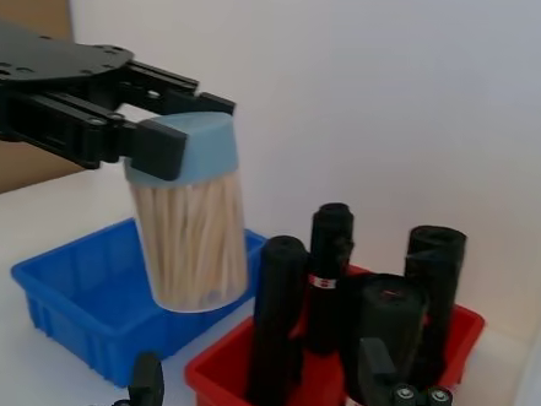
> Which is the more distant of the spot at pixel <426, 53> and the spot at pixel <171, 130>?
The spot at pixel <426, 53>.
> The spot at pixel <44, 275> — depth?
Approx. 518 millimetres.
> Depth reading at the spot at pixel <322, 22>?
Approx. 572 millimetres.
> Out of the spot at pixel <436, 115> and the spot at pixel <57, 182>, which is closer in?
The spot at pixel <436, 115>.
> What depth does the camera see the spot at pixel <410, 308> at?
Approx. 313 millimetres.
